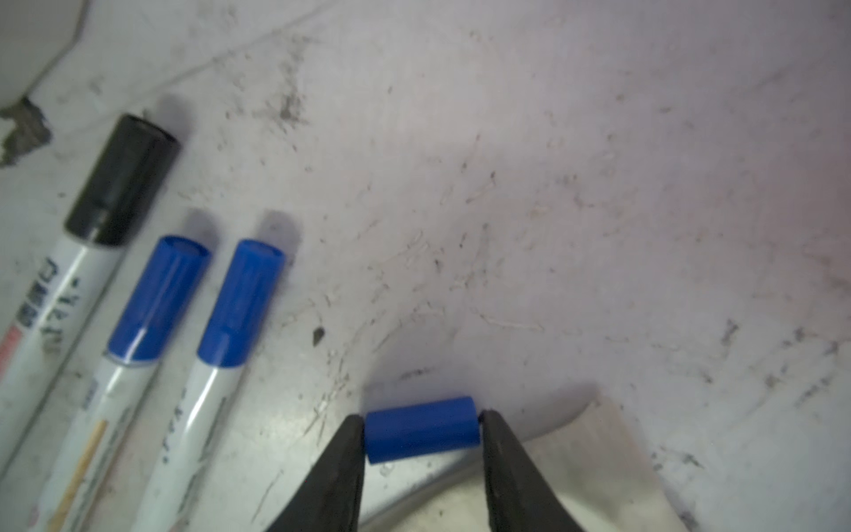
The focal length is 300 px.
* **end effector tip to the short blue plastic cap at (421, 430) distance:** 0.004 m
